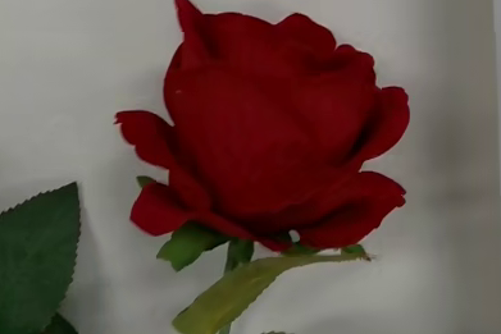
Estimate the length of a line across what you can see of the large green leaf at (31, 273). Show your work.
Physical span ≈ 4.9 cm
Endpoints: (13, 207), (46, 326)
Apparent span = √((46 - 13)² + (326 - 207)²) = 123 px
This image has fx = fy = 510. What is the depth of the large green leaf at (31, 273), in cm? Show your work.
Distance = focal length · physical span / apparent span = 510 · 4.9 / 123 = 20.3 cm
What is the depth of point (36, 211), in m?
0.200
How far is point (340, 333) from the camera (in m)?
0.213
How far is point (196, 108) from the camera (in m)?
0.137
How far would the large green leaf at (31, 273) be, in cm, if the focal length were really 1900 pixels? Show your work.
Distance = focal length · physical span / apparent span = 1900 · 4.9 / 123 = 75.7 cm
